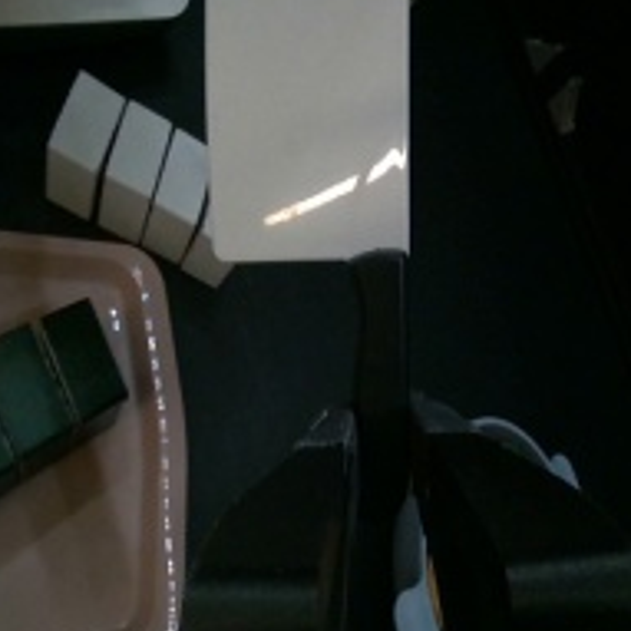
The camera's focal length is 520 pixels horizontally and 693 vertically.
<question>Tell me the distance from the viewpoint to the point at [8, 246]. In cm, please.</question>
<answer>About 23.4 cm.</answer>
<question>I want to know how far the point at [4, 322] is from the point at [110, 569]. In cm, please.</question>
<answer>That's roughly 9.2 cm.</answer>
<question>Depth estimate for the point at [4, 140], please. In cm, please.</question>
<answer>Roughly 25.9 cm.</answer>
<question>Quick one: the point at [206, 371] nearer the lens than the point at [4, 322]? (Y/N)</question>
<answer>N</answer>
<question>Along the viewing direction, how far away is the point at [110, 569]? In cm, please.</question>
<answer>Depth: 22.3 cm.</answer>
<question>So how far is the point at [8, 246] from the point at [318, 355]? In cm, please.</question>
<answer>~15.4 cm</answer>
